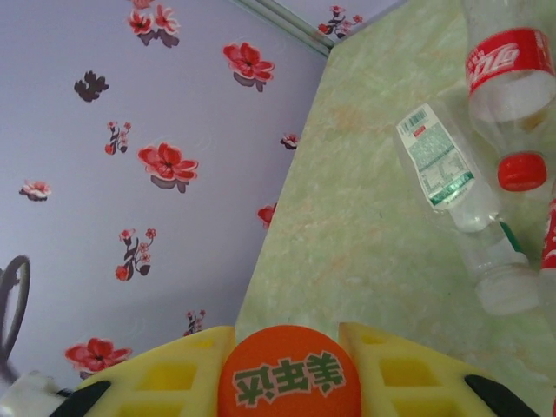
Question: Of point column 197, row 372 and point column 455, row 329, which has the smaller depth?
Answer: point column 197, row 372

Question: Could you estimate how far the red-labelled bottle located at column 508, row 73 is from the camera?
Answer: roughly 26.0 centimeters

Question: Looking at this photo, would you say point column 382, row 101 is nearer to the camera than point column 293, row 368? Return a boolean.
Answer: false

